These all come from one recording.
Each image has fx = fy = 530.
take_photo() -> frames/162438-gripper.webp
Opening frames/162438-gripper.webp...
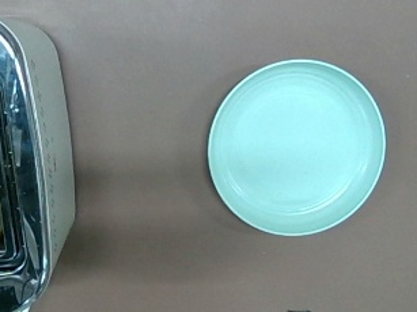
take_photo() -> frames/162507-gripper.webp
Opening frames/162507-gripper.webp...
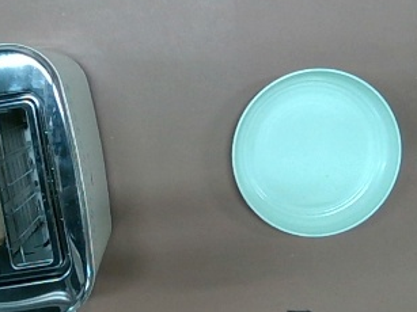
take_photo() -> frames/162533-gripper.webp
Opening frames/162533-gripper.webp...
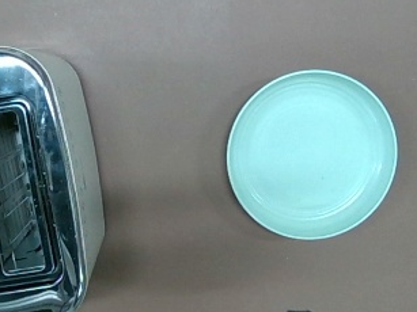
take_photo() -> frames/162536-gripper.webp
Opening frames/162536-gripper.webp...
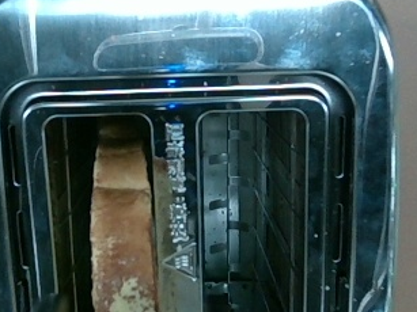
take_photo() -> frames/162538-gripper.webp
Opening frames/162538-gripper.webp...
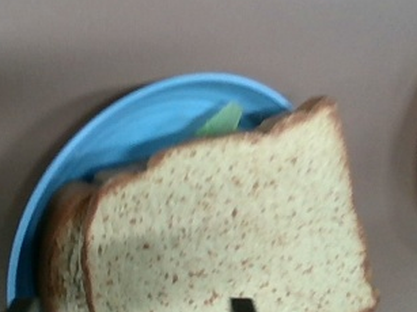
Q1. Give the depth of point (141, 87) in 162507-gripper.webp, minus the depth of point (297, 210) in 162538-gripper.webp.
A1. 35.1 cm

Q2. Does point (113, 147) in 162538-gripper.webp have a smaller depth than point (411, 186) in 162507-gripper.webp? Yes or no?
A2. yes

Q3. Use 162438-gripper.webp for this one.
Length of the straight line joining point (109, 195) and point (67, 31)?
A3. 18.9 cm

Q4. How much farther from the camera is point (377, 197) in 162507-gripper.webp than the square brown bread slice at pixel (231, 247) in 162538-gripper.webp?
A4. 38.5 cm

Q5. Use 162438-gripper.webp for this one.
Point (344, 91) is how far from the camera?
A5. 59.2 cm

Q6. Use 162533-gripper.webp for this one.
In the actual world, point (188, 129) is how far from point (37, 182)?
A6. 22.9 cm

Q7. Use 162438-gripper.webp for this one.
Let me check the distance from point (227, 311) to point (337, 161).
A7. 22.0 cm

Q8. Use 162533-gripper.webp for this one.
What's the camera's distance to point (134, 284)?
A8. 64.7 cm

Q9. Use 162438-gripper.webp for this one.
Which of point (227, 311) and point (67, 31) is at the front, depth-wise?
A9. point (67, 31)

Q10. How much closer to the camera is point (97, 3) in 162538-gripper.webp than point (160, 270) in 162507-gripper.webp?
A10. 40.8 cm

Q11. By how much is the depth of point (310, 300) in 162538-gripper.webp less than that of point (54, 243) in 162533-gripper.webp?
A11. 17.3 cm

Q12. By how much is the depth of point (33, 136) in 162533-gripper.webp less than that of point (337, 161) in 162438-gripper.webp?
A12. 18.7 cm

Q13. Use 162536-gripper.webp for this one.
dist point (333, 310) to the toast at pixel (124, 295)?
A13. 8.8 cm

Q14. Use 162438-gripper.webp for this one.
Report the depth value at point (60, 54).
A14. 55.8 cm

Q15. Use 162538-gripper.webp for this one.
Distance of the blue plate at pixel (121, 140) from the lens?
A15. 26.0 cm

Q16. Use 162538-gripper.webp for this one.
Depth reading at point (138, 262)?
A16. 24.1 cm

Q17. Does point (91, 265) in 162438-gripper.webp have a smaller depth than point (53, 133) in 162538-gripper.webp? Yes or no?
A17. no

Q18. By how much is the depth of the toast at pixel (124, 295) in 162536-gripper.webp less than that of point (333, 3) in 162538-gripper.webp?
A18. 19.3 cm

